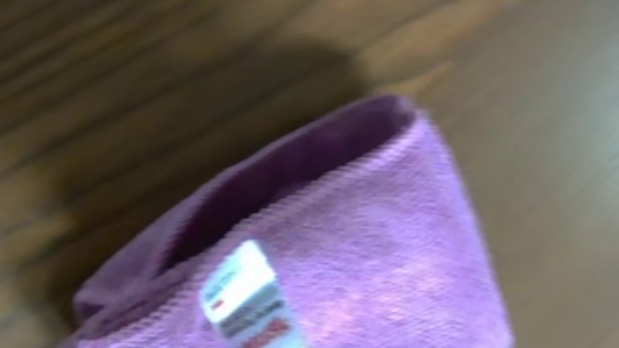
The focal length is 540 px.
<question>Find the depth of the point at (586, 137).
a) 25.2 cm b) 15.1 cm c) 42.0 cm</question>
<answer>a)</answer>
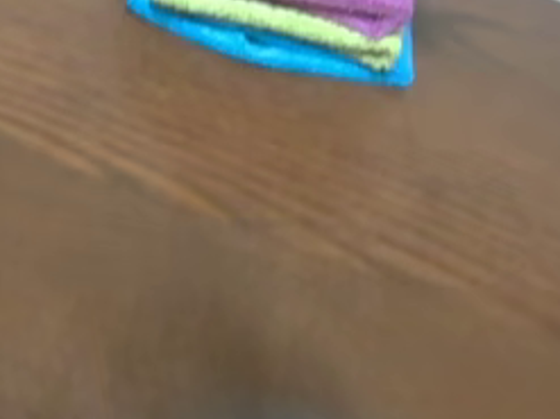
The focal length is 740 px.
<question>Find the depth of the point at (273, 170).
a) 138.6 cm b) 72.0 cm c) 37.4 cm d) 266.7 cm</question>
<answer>c)</answer>
